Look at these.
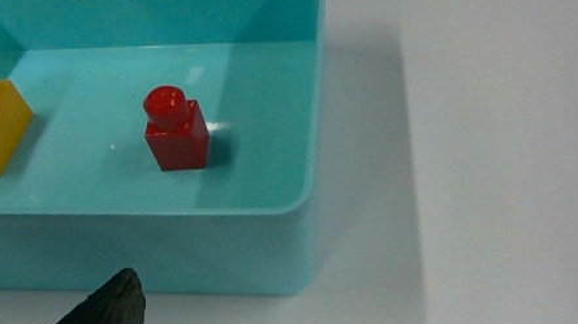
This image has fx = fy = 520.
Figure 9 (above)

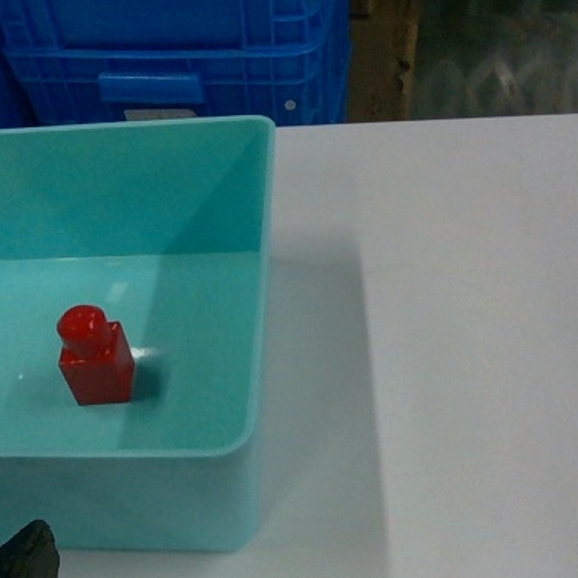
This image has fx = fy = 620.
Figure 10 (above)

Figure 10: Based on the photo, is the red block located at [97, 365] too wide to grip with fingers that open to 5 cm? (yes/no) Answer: no
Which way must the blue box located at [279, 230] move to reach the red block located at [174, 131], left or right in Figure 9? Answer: left
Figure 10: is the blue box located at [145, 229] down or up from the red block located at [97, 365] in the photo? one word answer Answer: up
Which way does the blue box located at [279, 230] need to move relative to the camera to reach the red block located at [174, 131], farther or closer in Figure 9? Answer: farther
